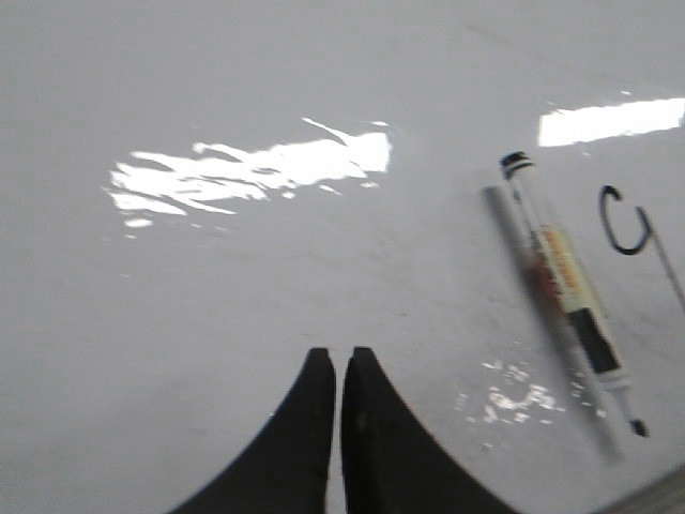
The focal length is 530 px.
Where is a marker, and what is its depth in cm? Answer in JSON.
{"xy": [574, 291], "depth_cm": 24.6}
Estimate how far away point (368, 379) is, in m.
0.096
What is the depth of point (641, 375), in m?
0.272
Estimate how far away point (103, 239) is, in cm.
20.7
